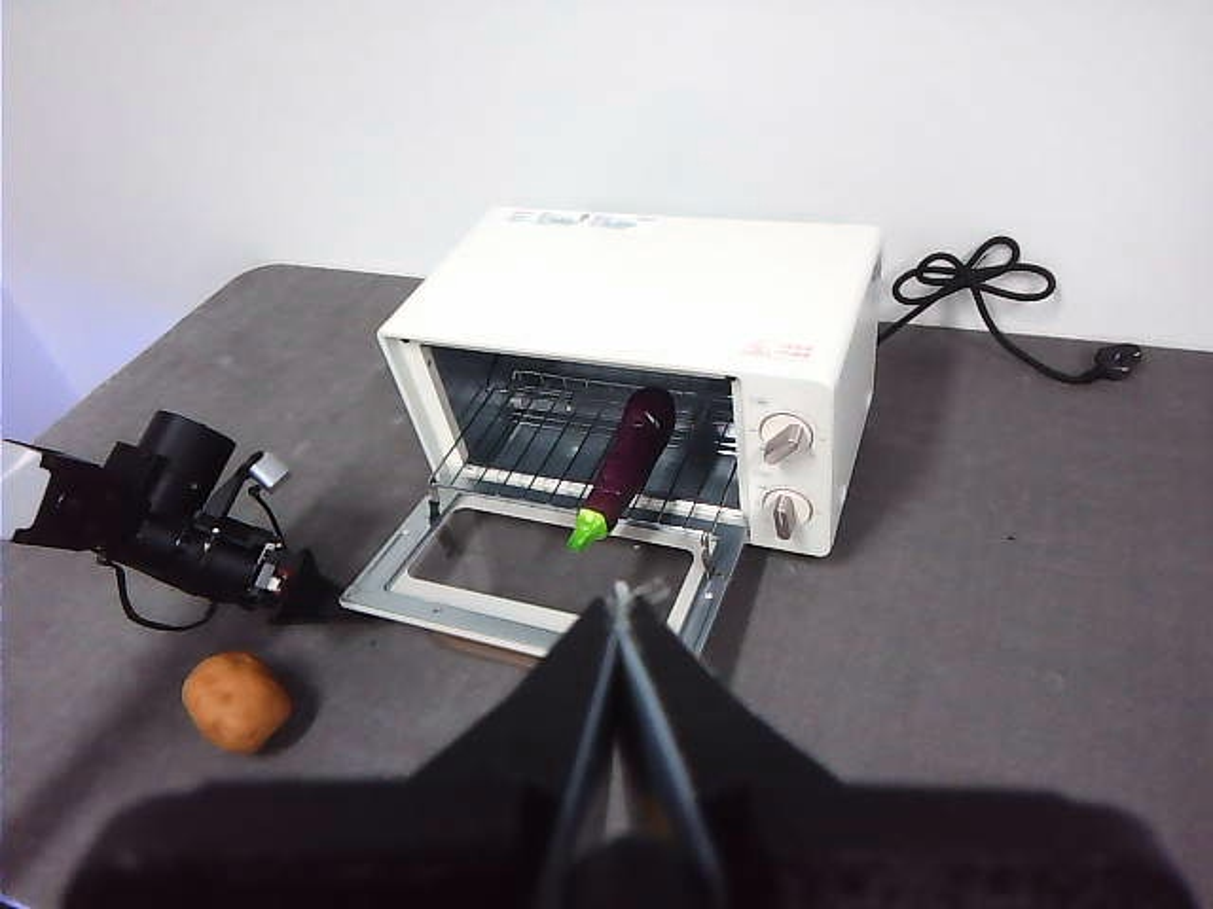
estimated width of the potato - 8.0 centimeters
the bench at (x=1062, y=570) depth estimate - 66.9 centimeters
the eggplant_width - 3.6 centimeters
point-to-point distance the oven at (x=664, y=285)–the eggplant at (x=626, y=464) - 14.4 centimeters
